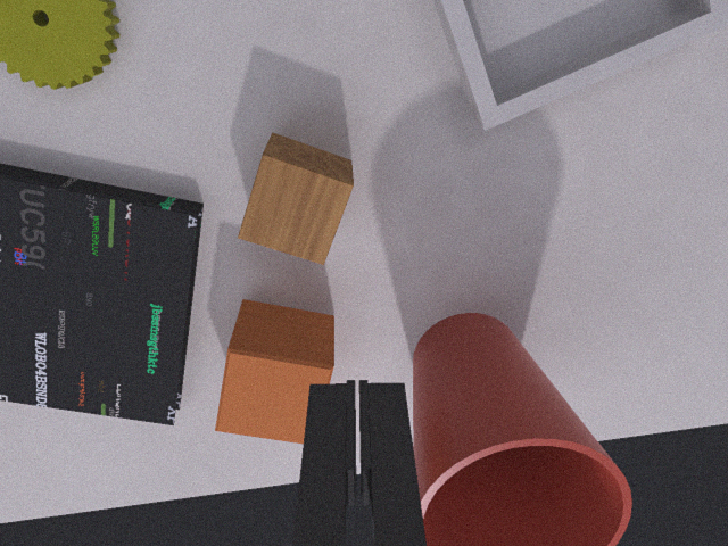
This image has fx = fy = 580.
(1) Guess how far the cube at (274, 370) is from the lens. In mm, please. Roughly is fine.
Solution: Looks like 244 mm.
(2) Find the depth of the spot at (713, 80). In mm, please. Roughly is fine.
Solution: Close to 243 mm.
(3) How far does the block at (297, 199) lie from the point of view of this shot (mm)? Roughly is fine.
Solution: About 221 mm from the camera.
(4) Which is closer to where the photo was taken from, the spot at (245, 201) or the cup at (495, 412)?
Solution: The cup at (495, 412) is closer.
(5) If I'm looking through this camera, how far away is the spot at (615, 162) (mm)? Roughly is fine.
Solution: Estimated at 257 mm.
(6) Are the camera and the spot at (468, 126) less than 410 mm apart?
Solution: Yes
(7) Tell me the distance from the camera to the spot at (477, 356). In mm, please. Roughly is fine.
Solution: Roughly 246 mm.
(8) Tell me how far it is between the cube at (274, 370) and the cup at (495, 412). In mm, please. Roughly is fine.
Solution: roughly 93 mm
